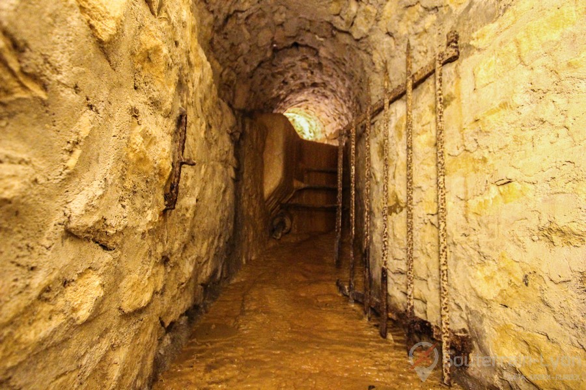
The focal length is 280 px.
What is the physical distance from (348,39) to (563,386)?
9.78 feet

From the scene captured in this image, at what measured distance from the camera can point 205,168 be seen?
7.01ft

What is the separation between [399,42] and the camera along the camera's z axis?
2.22 m

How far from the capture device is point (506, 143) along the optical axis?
1351 millimetres

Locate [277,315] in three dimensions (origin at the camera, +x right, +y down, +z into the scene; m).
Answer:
(-0.13, 1.00, 2.31)

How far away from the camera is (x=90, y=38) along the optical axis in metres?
0.81

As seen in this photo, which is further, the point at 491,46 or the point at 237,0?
the point at 237,0

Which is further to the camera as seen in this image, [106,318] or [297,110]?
[297,110]

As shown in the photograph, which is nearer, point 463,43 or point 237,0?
point 463,43

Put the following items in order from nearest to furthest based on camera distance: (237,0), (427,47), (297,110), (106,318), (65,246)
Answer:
(65,246) < (106,318) < (427,47) < (237,0) < (297,110)

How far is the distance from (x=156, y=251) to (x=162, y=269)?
0.47 feet

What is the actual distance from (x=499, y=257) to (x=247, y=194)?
9.09 feet

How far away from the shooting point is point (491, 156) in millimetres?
1429

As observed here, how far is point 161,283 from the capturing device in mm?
1450

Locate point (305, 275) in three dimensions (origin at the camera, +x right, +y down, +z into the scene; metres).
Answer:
(0.15, 0.94, 3.24)

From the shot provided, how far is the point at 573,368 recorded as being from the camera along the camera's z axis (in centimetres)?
104

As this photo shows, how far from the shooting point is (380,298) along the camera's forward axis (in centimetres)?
218

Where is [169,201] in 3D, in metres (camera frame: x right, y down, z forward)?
(-0.61, 0.03, 1.39)

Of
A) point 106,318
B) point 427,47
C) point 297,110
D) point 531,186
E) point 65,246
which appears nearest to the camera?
point 65,246

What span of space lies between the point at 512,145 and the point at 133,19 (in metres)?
1.70

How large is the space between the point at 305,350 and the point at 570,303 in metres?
1.38

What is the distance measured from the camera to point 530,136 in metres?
1.24

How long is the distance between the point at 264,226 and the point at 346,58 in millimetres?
2476
